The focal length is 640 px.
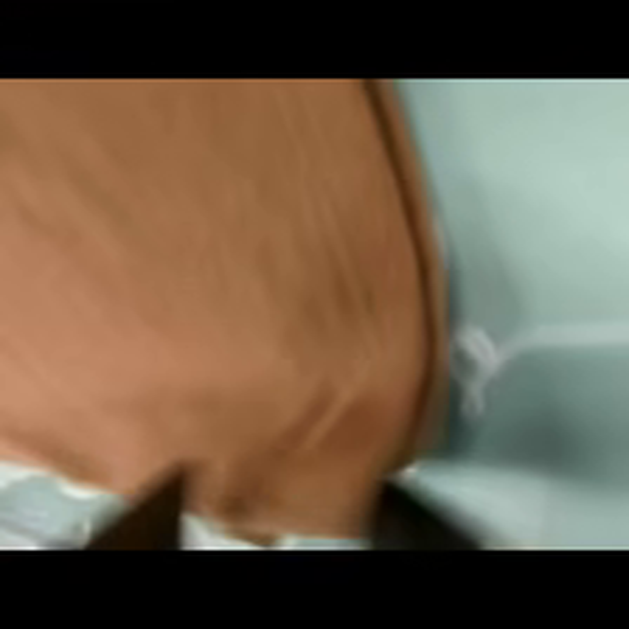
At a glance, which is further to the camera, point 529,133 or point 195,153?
point 195,153

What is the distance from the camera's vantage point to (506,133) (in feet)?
0.379

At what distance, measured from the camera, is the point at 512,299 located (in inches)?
5.20

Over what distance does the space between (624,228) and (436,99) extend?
0.041 meters

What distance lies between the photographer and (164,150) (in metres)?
0.164

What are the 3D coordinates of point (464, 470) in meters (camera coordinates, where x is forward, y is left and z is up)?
(0.169, -0.050, -0.032)

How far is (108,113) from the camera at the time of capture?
0.169 m

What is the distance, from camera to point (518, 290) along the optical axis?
130 millimetres

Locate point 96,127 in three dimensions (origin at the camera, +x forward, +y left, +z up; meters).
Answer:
(0.173, 0.047, 0.060)

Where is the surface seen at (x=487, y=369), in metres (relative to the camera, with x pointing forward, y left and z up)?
(0.146, -0.048, -0.004)

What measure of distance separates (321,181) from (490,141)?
39 mm

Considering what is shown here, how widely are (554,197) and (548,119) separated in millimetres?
14

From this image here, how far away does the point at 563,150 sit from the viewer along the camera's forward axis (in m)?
0.112

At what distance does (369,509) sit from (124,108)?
0.121 metres

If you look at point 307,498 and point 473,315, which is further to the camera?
point 307,498

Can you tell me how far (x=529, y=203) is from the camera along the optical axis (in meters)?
0.120

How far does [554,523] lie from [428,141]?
0.325ft

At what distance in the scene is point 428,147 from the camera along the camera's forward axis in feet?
0.413

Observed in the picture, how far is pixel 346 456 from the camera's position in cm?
18.6

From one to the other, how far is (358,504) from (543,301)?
3.10 inches
